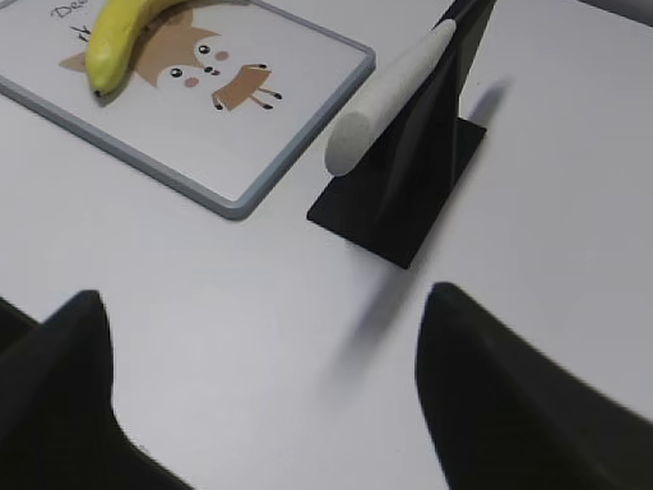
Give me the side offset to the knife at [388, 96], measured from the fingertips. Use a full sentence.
Lining my fingers up with the knife at [388, 96] takes a sideways move of 6.1 centimeters to the right.
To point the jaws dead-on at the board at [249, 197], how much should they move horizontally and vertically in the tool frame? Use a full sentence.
The gripper should go 0.9 centimeters to the left and 10.0 centimeters down.
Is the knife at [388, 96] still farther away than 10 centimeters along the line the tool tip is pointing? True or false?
true
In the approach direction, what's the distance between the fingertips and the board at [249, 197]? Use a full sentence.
Depth-wise, along the approach, the board at [249, 197] lies in front of the fingers by 29.7 centimeters.
